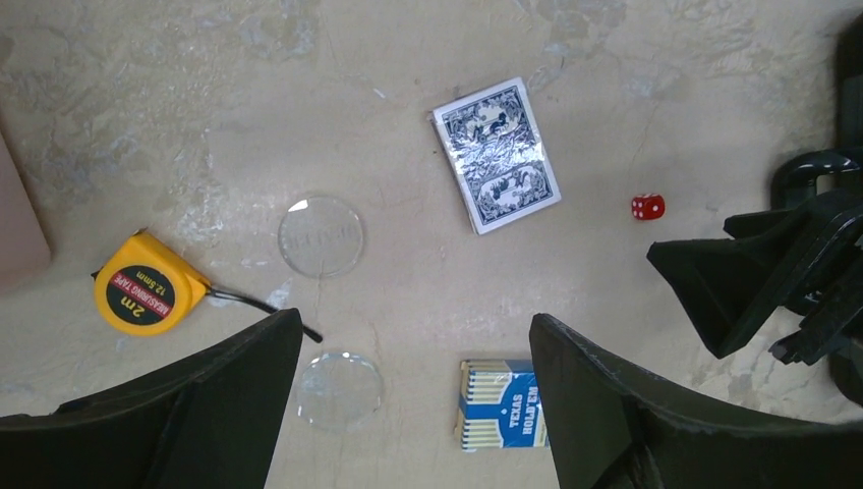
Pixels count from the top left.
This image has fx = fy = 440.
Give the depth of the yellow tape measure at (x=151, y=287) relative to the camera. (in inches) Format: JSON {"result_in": 10.9}
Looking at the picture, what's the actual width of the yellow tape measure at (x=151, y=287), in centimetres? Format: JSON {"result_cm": 5.6}
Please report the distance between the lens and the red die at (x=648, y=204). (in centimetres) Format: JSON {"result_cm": 32.8}
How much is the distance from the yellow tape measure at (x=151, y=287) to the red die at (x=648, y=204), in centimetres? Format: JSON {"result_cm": 35.0}
